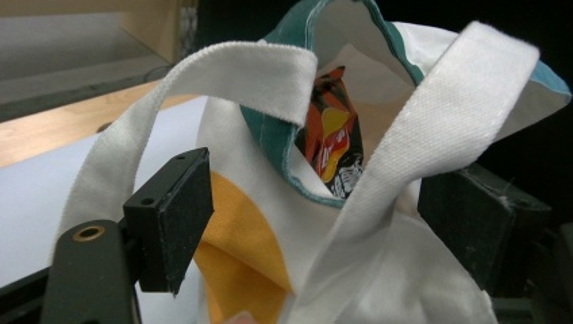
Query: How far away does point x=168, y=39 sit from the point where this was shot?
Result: About 1.767m.
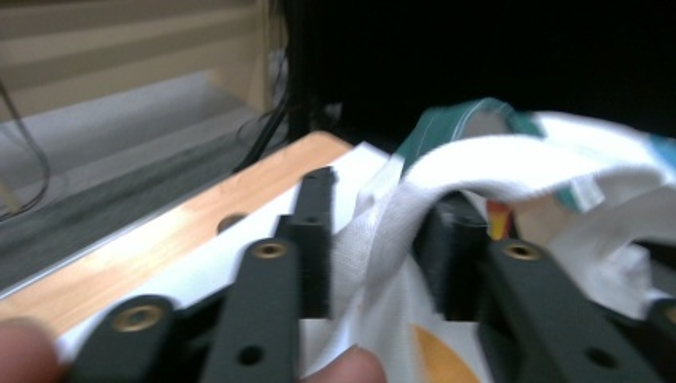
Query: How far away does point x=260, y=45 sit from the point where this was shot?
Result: About 1.728m.
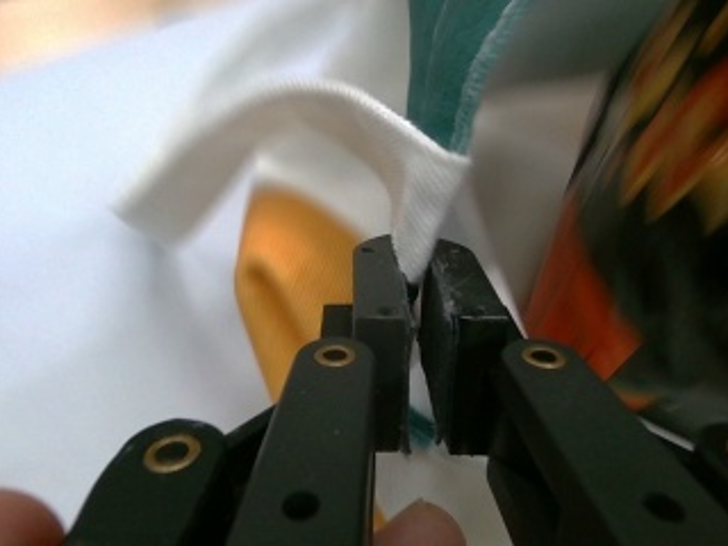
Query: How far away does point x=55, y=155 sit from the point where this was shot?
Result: About 0.215m.
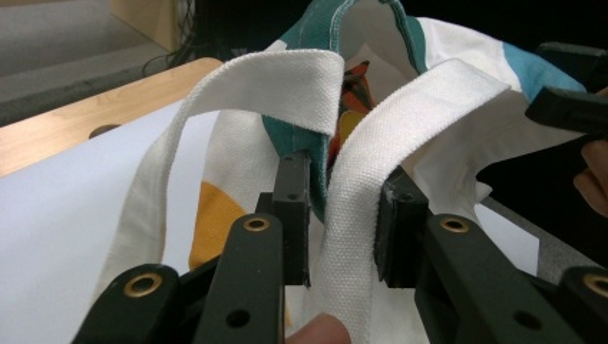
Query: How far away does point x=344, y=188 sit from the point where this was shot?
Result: About 0.094m.
